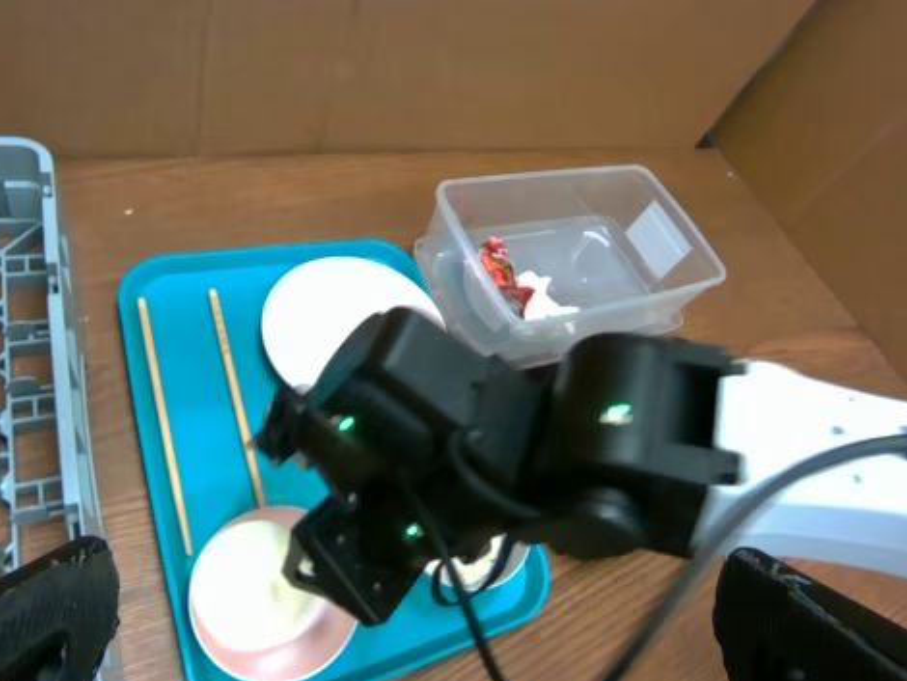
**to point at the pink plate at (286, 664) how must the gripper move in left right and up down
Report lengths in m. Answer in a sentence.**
The offset is 0.089 metres left and 0.306 metres down.

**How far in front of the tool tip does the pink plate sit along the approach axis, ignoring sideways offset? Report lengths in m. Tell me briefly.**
Still 0.215 metres.

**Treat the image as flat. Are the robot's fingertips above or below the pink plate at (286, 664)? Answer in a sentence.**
The robot's fingertips appear above the pink plate at (286, 664) in the image.

